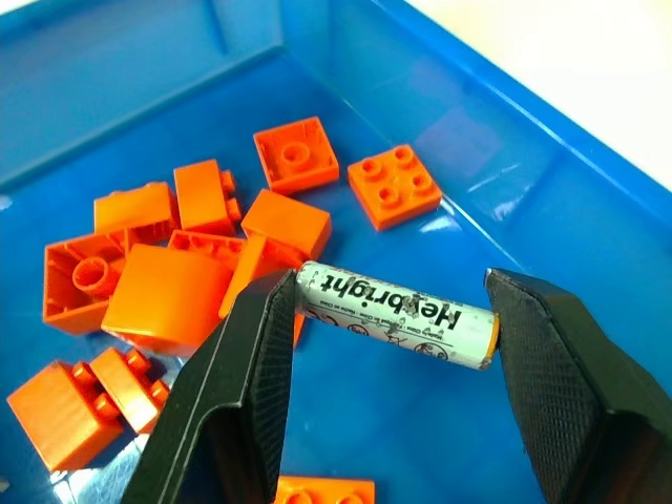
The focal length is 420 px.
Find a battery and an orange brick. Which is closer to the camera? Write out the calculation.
Battery: at (446, 330), depth ≈ 9.4 cm
Orange brick: at (395, 189), depth ≈ 17.1 cm
Compare the depths: 9.4 < 17.1
Answer: battery
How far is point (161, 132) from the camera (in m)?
0.20
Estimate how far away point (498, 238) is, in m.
0.17
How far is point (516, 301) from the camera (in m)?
0.09
